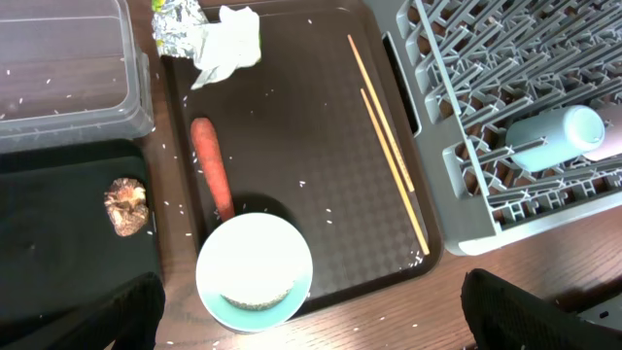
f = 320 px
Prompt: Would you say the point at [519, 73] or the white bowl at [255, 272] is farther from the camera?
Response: the point at [519, 73]

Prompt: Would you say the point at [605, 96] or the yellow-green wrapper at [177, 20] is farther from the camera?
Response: the point at [605, 96]

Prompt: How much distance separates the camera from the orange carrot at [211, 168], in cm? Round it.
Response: 36cm

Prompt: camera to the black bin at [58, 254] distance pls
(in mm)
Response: 338mm

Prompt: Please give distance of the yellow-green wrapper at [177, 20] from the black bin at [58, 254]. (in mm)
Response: 291mm

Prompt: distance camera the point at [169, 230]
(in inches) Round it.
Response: 14in

